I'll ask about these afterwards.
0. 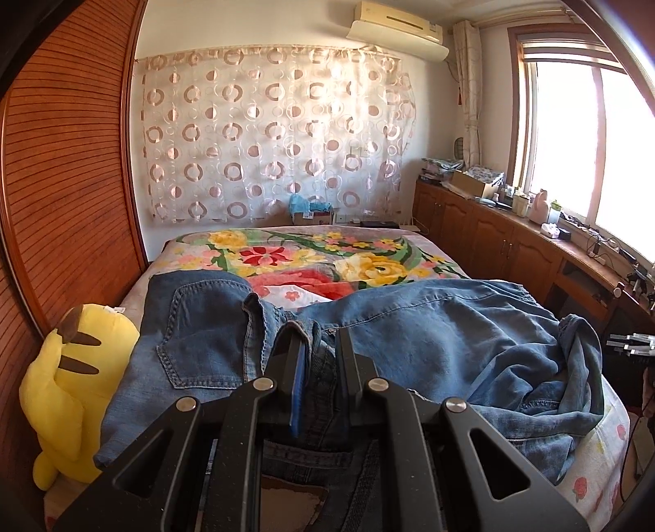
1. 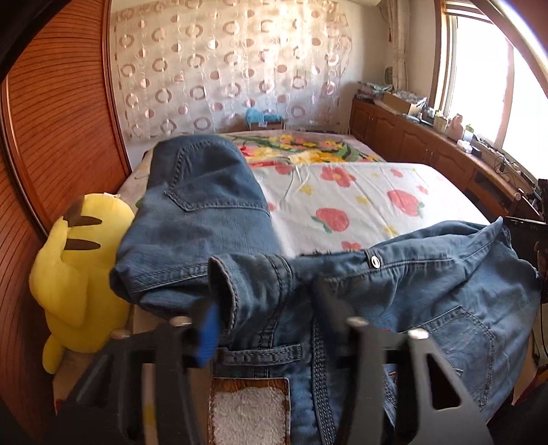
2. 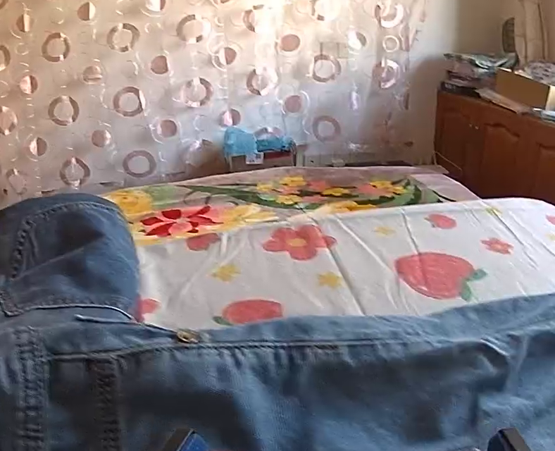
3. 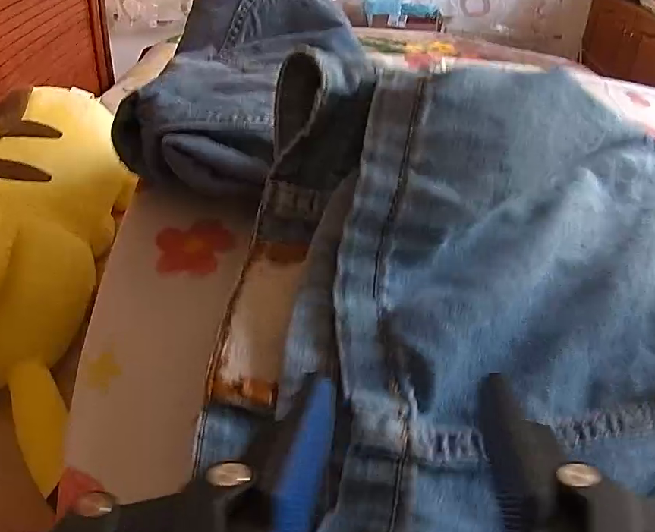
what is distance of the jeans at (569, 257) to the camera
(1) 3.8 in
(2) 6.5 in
(2) 6.5 in
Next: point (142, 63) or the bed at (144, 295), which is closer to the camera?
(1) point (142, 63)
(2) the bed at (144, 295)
(2) the bed at (144, 295)
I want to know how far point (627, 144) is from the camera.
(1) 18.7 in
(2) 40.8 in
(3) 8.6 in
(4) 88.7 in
(3) 8.6 in
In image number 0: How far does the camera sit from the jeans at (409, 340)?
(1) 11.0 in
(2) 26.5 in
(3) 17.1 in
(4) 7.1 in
(1) 11.0 in
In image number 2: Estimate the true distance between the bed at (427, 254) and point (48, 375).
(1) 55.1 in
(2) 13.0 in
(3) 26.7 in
(2) 13.0 in
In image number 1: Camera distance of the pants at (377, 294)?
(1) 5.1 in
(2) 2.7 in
(1) 5.1 in
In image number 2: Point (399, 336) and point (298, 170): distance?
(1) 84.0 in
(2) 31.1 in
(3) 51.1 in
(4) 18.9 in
(3) 51.1 in
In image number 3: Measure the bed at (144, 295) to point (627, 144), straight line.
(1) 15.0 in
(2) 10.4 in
(2) 10.4 in
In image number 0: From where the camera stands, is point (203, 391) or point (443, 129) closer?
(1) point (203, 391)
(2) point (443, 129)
(1) point (203, 391)
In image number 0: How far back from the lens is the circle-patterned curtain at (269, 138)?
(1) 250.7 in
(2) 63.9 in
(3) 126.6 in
(2) 63.9 in
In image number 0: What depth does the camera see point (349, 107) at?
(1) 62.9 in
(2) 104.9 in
(1) 62.9 in
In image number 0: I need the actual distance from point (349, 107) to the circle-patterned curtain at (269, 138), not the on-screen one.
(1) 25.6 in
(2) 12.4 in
(1) 25.6 in
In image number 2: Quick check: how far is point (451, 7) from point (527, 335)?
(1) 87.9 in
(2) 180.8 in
(1) 87.9 in
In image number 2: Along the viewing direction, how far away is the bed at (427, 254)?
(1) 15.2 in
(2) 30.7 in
(1) 15.2 in
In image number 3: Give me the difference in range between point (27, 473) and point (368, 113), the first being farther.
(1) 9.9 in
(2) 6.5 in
(2) 6.5 in
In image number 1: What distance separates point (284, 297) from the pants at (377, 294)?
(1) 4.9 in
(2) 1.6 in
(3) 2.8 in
(3) 2.8 in
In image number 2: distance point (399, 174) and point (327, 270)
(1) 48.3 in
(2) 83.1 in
(1) 48.3 in
